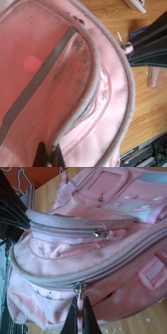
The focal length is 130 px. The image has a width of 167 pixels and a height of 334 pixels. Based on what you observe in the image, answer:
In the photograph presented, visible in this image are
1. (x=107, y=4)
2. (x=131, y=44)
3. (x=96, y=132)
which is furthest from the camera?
(x=107, y=4)

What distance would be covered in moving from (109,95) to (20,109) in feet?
0.276

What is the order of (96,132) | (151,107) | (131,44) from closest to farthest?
1. (96,132)
2. (131,44)
3. (151,107)

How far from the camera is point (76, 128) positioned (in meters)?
0.101

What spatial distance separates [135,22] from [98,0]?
5.58 inches

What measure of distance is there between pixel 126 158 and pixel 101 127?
345mm

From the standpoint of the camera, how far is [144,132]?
44.2 centimetres

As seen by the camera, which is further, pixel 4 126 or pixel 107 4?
pixel 107 4

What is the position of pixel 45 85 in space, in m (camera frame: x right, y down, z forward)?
(-0.035, 0.002, 0.114)

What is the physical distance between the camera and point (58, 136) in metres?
0.084

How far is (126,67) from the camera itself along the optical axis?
0.128 m

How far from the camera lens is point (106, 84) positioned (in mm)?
117

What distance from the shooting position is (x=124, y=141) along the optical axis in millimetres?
397

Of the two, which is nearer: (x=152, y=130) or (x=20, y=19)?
(x=20, y=19)

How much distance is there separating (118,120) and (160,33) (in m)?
0.088

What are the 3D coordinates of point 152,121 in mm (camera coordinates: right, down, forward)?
(197, 107, 462)

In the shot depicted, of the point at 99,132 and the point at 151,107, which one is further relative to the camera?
the point at 151,107

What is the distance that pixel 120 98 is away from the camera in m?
0.125

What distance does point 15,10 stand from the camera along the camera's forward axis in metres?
0.123

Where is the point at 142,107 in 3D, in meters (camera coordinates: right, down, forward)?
(0.165, 0.064, 0.439)

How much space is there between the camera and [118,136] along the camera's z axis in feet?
0.393

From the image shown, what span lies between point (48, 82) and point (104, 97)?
0.050 m

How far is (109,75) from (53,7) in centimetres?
8.2
